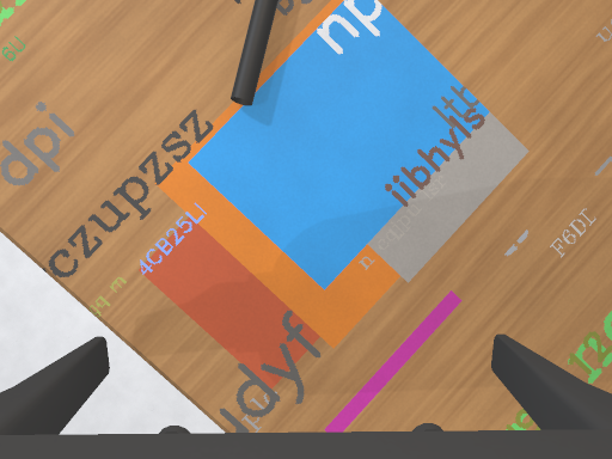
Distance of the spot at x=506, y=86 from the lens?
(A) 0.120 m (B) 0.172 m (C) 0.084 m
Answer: (A) 0.120 m
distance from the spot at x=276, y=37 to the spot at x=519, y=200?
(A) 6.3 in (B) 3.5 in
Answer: (B) 3.5 in
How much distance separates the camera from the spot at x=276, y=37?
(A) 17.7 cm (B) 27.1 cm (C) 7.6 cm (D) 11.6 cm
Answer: (D) 11.6 cm
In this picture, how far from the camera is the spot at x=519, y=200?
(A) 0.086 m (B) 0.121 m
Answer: (B) 0.121 m
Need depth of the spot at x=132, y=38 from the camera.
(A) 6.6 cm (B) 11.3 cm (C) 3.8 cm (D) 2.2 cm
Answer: (B) 11.3 cm
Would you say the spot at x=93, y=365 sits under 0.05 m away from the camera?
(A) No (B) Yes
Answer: (A) No
